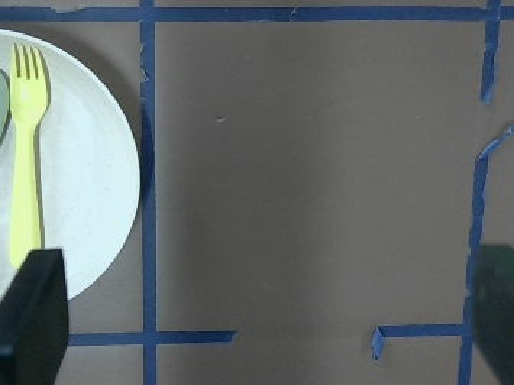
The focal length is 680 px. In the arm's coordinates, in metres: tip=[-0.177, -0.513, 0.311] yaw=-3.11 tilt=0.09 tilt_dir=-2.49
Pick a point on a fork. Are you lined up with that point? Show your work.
Fork: pixel (26, 171)
Going straight down, the gripper lands at: (213, 89)
Gap right in the picture ≈ -0.127 m
Gap up in the picture ≈ -0.051 m
Picture right, in the arm's axes = (cos(yaw), sin(yaw)) = (cos(-3.11), sin(-3.11)) = (-1.000, -0.032)
Picture up, in the arm's axes = (-sin(yaw), cos(yaw)) = (0.032, -1.000)
Move = gap right × picture right + gap up × picture up = -0.127 × (-1.000, -0.032) + (-0.051) × (0.032, -1.000) = (0.125, 0.055) m
Goal = tip + move = (-0.177, -0.513) + (0.125, 0.055) = (-0.052, -0.458) m
Length of the move = √(0.125² + 0.055²) = 0.137 m
Lined up (within 0.02 m)? 0.137 ≥ 0.02, so no
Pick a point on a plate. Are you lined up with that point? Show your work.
Plate: pixel (89, 177)
Going straight down, the gripper lands at: (213, 89)
Gap right in the picture ≈ -0.087 m
Gap up in the picture ≈ -0.059 m
Picture right, in the arm's axes = (cos(yaw), sin(yaw)) = (cos(-3.11), sin(-3.11)) = (-1.000, -0.032)
Picture up, in the arm's axes = (-sin(yaw), cos(yaw)) = (0.032, -1.000)
Move = gap right × picture right + gap up × picture up = -0.087 × (-1.000, -0.032) + (-0.059) × (0.032, -1.000) = (0.085, 0.062) m
Goal = tip + move = (-0.177, -0.513) + (0.085, 0.062) = (-0.092, -0.451) m
Length of the move = √(0.085² + 0.062²) = 0.105 m
Lined up (within 0.02 m)? 0.105 ≥ 0.02, so no
